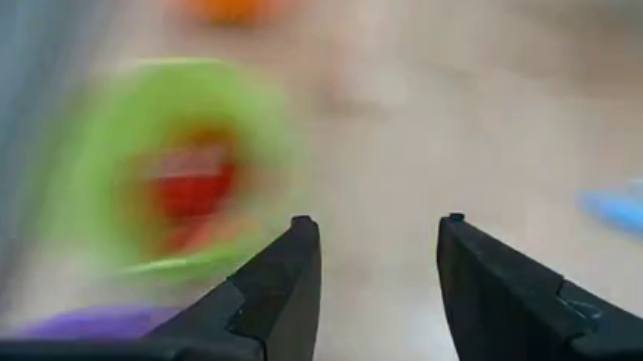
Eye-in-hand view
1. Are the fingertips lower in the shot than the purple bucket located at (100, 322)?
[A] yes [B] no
B
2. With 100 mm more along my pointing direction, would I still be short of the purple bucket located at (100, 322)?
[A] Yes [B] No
A
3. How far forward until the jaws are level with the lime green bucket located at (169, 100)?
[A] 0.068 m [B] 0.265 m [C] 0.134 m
B
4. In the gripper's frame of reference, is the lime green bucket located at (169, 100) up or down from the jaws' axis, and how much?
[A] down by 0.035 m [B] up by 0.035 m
A
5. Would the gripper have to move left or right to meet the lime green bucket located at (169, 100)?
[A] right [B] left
B
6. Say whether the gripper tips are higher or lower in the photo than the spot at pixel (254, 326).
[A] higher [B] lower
A
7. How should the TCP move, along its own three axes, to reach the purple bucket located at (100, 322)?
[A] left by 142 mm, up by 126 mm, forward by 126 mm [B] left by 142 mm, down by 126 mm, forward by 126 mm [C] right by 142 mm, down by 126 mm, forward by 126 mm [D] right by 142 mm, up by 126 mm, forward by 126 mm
B
